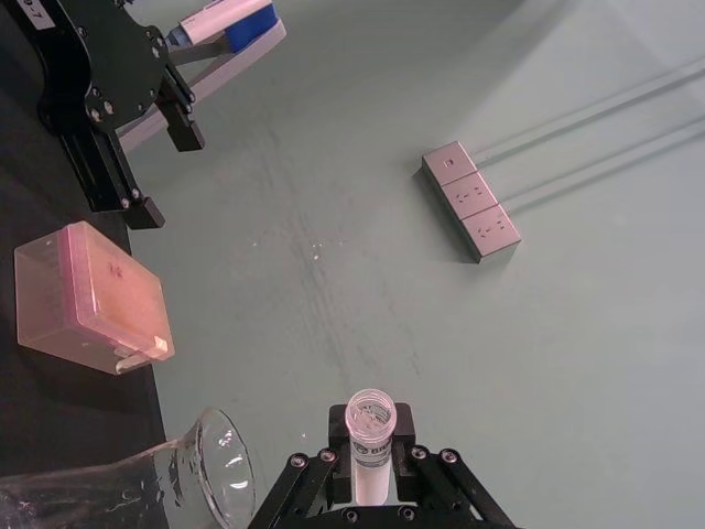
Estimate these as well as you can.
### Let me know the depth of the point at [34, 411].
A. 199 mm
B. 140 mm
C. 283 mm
C

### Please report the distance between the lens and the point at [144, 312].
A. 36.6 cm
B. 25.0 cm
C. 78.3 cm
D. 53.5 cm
A

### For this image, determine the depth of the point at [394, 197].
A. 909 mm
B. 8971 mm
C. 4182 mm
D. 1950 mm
A

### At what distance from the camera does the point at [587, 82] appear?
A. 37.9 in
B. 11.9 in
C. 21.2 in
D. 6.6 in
A

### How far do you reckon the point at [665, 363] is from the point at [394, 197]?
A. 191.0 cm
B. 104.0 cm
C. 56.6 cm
C

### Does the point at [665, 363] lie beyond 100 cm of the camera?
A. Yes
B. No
B

